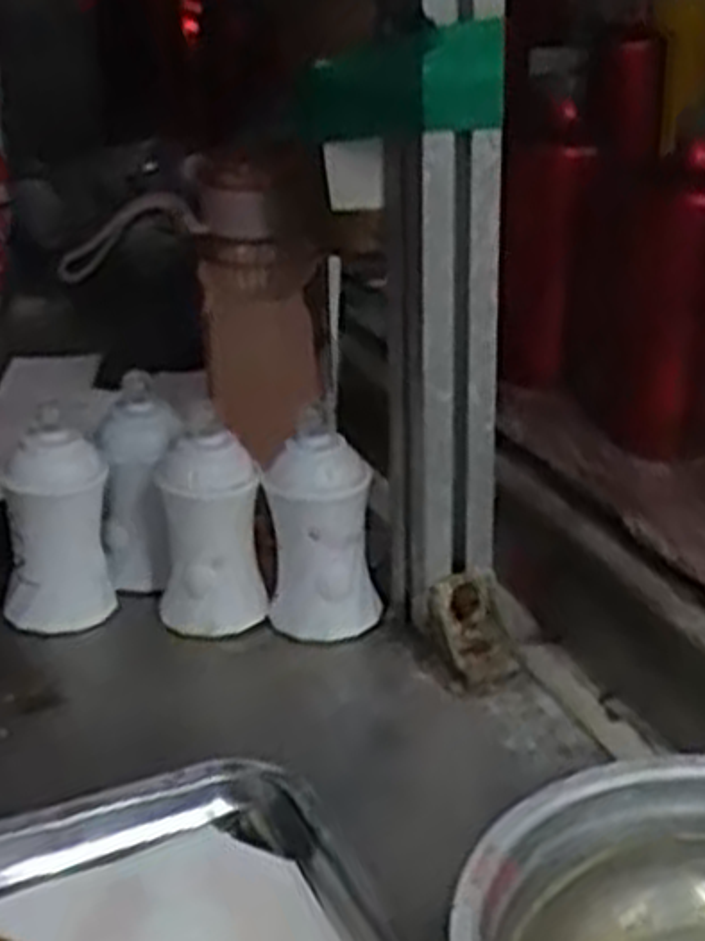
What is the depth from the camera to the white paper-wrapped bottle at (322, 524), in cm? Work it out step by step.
Edges: (313, 406), (326, 643)
Physical size across the line of sight ≈ 12.4 cm
Size in the image = √((326 - 313)² + (643 - 406)²) = 237 px
Focal length ≈ 1340 px
Depth = focal length × physical size / size in the image = 1340 × 12.4 / 237 = 70.1 cm
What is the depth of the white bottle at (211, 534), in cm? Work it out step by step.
Edges: (207, 402), (214, 639)
Physical size across the line of sight ≈ 12.5 cm
Size in the image = √((214 - 207)² + (639 - 402)²) = 237 px
Depth = focal length × physical size / size in the image = 1340 × 12.5 / 237 = 70.7 cm
